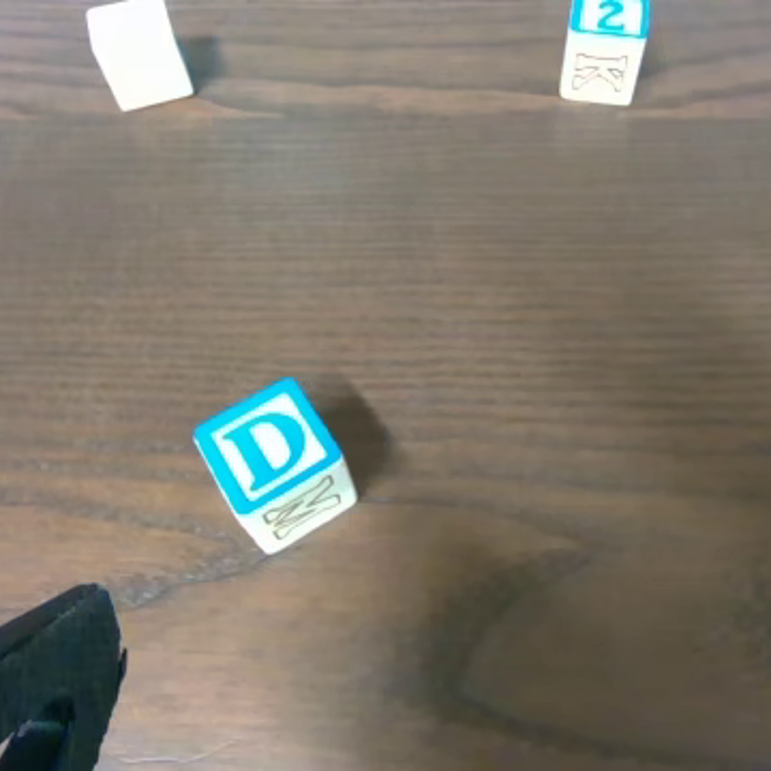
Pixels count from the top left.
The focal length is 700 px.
Prompt: Could you work out how far sideways the hand has to go to line up with the block near (x=268, y=448)?
[A] right 45 mm
[B] left 45 mm
Response: B

Prompt: The block near (x=268, y=448): still ahead of the fingertips after they advance 200 mm in the direction they face?
[A] No
[B] Yes
Response: A

